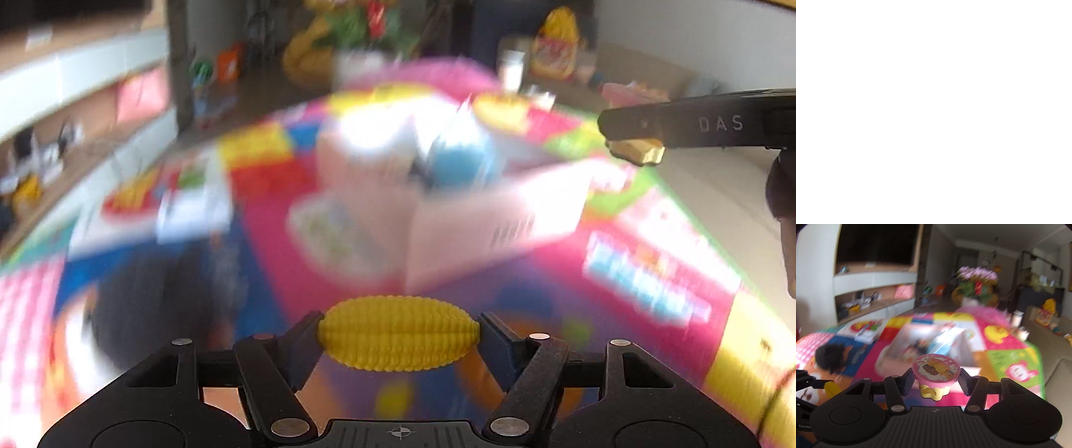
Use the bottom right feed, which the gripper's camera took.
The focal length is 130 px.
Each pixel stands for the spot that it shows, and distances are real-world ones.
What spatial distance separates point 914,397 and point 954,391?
0.287ft

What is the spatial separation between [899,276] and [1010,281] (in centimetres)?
448.4

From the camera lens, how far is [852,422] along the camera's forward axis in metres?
0.039

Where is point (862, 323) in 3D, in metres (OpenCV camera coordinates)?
(-0.316, -0.070, 0.490)

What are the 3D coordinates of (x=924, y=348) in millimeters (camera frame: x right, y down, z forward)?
(-33, 25, 371)

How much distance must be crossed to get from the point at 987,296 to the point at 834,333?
4.048 feet

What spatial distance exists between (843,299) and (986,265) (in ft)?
17.101

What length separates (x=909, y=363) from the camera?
237 mm

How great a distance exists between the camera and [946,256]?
3.909 metres

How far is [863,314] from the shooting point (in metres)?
1.362

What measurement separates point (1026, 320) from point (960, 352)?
1.861m

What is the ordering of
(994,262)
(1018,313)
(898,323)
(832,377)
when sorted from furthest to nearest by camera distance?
(994,262)
(1018,313)
(898,323)
(832,377)

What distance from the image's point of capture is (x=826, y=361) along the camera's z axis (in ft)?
0.717

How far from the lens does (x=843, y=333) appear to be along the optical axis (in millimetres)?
412

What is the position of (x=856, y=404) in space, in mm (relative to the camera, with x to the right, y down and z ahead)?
(-41, 34, 52)

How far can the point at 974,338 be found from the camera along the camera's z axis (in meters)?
0.501

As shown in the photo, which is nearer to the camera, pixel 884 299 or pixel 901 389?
pixel 901 389

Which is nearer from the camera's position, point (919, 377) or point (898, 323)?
point (919, 377)

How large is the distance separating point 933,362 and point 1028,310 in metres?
2.155

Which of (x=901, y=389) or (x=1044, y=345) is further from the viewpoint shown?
(x=1044, y=345)

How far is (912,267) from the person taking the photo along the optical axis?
2118mm

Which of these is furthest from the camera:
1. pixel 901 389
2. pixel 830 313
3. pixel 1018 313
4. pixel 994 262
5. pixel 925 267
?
pixel 994 262

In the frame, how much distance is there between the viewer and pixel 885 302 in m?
1.850
